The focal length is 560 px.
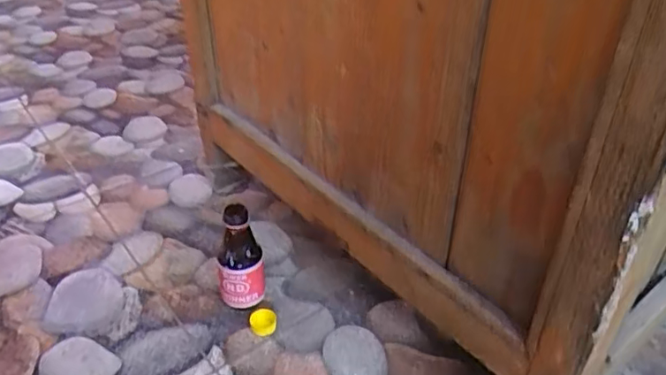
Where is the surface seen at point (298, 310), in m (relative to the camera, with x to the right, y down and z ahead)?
(-0.044, 0.154, 0.705)

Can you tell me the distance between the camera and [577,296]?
397 mm

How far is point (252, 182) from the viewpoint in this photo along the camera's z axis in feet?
3.113

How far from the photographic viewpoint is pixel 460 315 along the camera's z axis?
0.507 meters

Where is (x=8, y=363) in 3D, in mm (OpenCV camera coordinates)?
(-368, 199, 639)

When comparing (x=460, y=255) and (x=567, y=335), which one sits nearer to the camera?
(x=567, y=335)

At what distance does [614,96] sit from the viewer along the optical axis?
0.327 metres

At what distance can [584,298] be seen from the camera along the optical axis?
0.391 metres

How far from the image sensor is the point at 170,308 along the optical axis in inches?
28.01

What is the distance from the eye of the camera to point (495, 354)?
483mm

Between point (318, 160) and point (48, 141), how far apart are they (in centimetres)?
65.4

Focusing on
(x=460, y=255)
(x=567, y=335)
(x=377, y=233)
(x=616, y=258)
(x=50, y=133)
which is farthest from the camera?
(x=50, y=133)

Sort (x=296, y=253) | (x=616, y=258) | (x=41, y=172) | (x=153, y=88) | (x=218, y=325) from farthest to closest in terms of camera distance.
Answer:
(x=153, y=88) → (x=41, y=172) → (x=296, y=253) → (x=218, y=325) → (x=616, y=258)

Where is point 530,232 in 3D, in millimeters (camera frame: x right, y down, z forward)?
(153, 35, 437)

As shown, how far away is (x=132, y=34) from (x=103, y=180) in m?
0.859

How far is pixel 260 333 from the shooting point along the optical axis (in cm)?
66.2

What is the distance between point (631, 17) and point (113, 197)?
2.663 feet

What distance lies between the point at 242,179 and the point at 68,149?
1.146 feet

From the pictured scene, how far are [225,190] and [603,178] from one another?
68.5 centimetres

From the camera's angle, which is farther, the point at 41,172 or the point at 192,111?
the point at 192,111

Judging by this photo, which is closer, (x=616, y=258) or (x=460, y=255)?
(x=616, y=258)

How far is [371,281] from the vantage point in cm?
71.8

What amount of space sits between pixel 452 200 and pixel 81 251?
558 millimetres
